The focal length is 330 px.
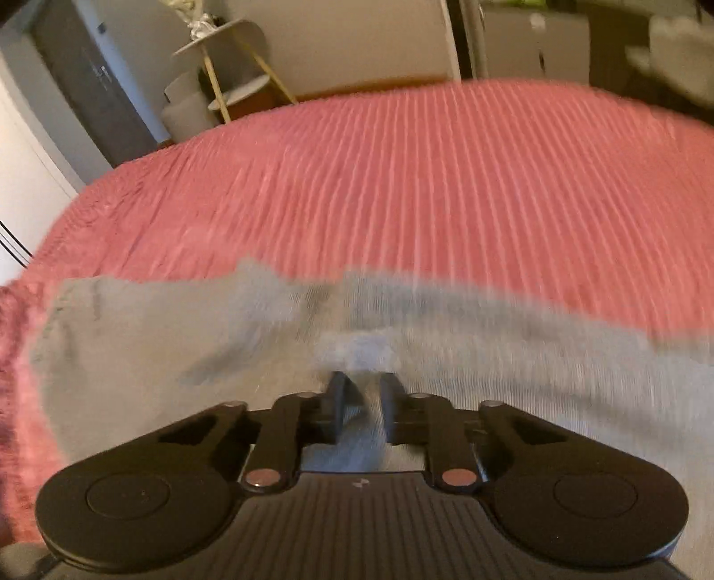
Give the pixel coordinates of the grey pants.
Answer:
(157, 349)

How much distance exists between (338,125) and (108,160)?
3089 millimetres

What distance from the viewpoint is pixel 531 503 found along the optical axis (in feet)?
0.152

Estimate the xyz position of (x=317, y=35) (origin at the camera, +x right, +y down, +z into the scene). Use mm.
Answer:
(-247, -1413, 1316)

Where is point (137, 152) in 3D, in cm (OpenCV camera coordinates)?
(-190.7, -127.5, 211.3)

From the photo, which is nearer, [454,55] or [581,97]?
[581,97]

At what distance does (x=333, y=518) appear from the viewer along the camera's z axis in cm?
4.7

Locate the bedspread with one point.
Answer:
(402, 179)

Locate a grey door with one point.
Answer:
(90, 81)

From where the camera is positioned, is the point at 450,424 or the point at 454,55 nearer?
the point at 450,424

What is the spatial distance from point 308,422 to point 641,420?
0.132 meters

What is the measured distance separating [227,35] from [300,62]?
1.627 feet

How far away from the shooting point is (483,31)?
84.0 cm

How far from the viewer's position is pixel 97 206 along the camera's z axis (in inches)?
15.76

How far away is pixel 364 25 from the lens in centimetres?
122.1

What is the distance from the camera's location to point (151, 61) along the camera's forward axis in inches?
57.84

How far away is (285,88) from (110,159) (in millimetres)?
1846

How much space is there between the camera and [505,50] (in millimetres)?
866

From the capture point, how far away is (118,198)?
38.1 centimetres
